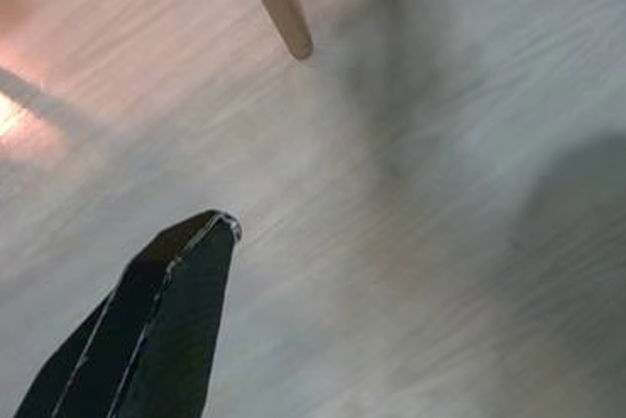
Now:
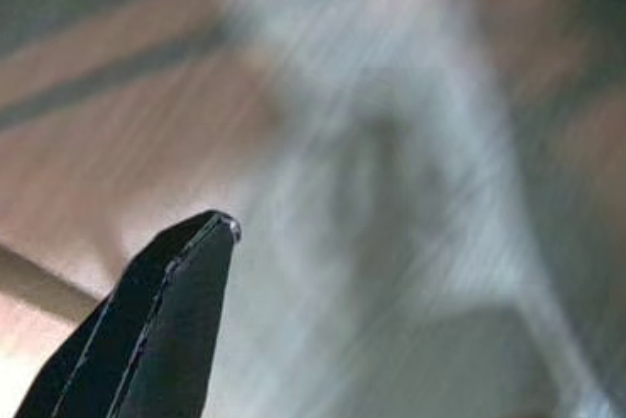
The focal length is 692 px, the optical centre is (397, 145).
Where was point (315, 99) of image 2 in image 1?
out of view
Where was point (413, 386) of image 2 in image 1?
[502, 145]
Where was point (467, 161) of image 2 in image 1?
out of view
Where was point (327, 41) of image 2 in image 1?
out of view
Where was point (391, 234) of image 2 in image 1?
[526, 16]
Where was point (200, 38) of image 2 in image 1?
out of view
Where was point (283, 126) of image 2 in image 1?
out of view
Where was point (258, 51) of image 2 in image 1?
out of view
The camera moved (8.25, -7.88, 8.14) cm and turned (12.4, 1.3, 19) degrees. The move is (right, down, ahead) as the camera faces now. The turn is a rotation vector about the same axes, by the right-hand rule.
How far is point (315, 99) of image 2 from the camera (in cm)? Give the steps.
Match in image 1: out of view, so can't triangulate
Estimated depth ≈ 56.3 cm
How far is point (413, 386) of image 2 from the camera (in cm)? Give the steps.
Match in image 1: (502, 145)
Lens distortion: small
Without the rotation = (502, 145) rotated by (-12.4, -1.3, -19) degrees = (507, 261)
Disparity in y = 261 - 386 = -125 px
Pixels from centre = 261 - 145 = 116 px
Depth = (focal length × move down - pixels from centre × move ahead) / disparity = (692 × (-7.88) - 116 × 8.14) / (-125) = (-5452.96 - 944.24) / (-125) = -6397.2 / (-125) = 51.2 cm
